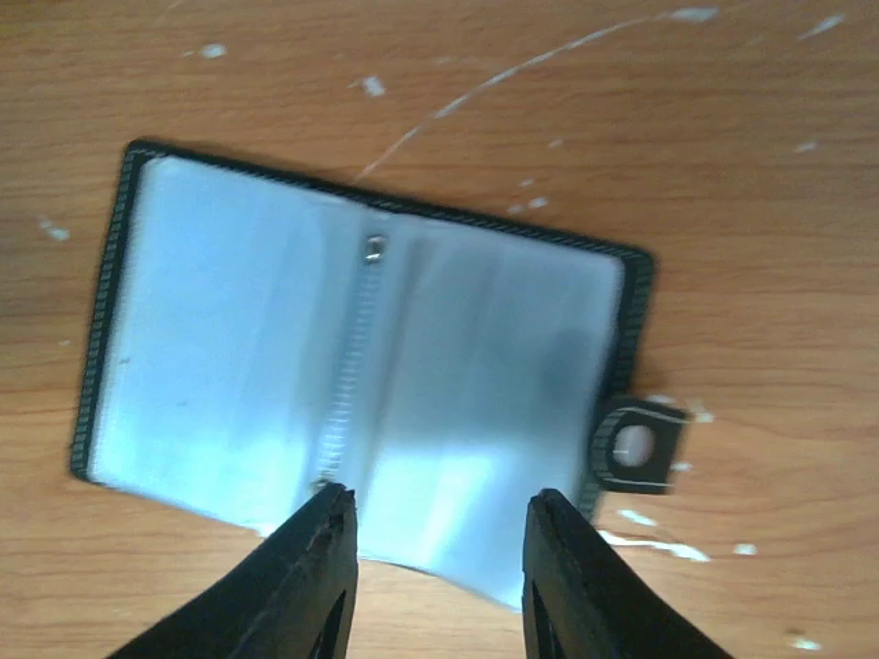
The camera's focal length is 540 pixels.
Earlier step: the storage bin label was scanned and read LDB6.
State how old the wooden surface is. Can't tell from the photo.
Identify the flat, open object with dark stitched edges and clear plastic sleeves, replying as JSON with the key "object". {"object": "open wallet-style card holder or small binder"}
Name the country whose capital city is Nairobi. Nairobi is the capital city of Kenya.
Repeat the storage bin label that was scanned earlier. LDB6
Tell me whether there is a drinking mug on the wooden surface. No, there is no drinking mug on the wooden surface.
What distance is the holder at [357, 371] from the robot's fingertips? 62 mm
